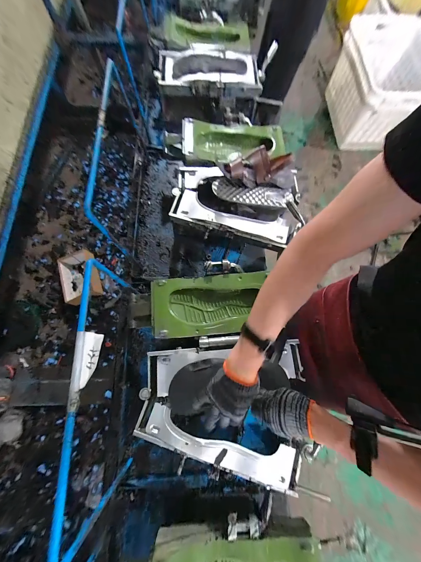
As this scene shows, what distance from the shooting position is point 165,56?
3.186 ft

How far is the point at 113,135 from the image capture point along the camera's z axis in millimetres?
1897

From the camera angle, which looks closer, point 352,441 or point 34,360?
point 352,441

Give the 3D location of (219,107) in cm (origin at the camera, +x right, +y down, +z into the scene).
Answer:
(4.2, -83.2, 101.6)

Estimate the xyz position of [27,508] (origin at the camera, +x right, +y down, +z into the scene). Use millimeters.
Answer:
(-1066, 1328, 1234)

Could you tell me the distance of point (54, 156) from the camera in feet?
6.351

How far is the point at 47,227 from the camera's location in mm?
1812

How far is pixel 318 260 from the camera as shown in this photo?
0.337 metres

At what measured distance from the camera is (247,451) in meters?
0.511

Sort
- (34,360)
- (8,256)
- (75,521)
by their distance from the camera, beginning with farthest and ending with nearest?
(8,256) > (34,360) > (75,521)

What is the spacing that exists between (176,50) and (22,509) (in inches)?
101.68

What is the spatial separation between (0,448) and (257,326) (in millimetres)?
1853

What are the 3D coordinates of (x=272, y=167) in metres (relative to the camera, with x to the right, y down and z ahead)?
(0.195, -0.357, 0.666)

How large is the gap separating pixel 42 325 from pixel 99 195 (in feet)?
3.626

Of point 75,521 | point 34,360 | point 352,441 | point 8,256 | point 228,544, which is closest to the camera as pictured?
point 352,441

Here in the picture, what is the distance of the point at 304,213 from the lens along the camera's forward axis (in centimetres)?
177.3

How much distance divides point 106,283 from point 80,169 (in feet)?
4.229

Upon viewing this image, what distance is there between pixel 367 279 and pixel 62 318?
1.757 metres

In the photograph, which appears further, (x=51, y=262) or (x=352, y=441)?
(x=51, y=262)

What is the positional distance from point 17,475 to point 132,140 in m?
2.565

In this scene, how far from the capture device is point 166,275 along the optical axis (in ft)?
2.600

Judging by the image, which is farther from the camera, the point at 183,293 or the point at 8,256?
the point at 8,256

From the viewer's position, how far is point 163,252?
0.830 meters
